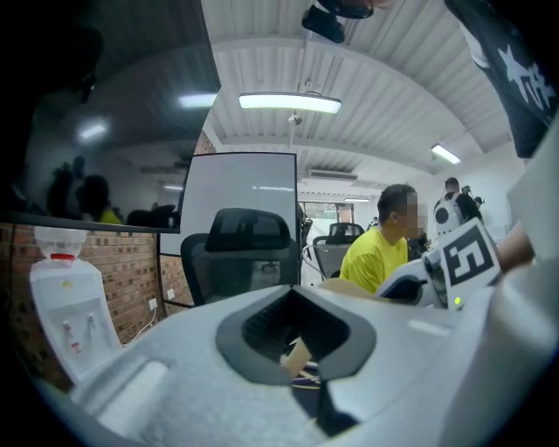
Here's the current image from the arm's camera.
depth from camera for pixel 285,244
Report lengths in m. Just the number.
0.560
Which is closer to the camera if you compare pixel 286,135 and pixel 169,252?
pixel 169,252
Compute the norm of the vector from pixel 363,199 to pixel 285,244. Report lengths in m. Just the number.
4.470
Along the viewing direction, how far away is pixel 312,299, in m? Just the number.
0.079
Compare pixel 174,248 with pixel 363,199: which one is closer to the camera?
pixel 174,248
